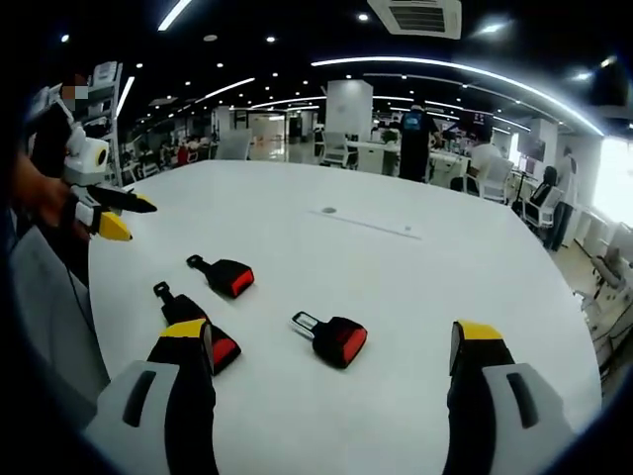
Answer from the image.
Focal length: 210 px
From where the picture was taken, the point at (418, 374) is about 7.0 inches away.
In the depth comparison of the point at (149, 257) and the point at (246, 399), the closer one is the point at (246, 399).
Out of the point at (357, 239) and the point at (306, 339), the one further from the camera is the point at (357, 239).
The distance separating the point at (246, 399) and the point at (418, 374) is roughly 7.4 inches.
